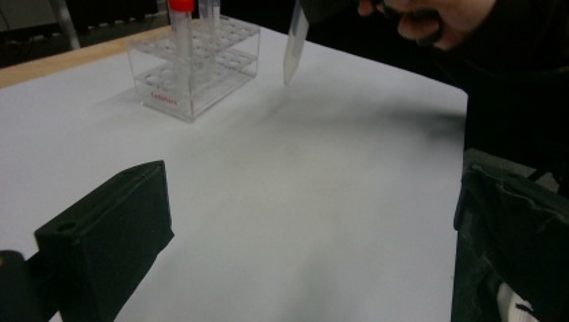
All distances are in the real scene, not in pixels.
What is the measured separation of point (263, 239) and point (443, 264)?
143mm

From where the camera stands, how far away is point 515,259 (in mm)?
69

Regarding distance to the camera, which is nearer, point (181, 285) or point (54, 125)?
point (181, 285)

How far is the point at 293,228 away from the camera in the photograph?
0.24m

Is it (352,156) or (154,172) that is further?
(352,156)

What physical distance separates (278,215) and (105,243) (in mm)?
192

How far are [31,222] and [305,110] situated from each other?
29.8 cm

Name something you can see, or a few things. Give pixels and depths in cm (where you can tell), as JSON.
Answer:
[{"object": "clear rack", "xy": [195, 69]}, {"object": "held tube", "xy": [293, 44], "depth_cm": 28.1}]

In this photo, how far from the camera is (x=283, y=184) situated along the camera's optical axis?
278 millimetres

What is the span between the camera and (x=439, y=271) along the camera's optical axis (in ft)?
0.73

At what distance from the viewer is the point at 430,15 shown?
28.8 cm

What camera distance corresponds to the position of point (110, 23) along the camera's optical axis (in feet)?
6.93

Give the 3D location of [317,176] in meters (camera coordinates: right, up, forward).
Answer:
(0.033, -0.015, 0.293)

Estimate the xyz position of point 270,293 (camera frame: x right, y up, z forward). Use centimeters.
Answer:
(-1.0, -8.9, 19.7)

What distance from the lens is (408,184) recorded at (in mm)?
299

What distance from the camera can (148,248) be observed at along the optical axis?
0.08 metres

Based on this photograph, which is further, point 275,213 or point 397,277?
point 275,213

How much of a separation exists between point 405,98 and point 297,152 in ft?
0.77
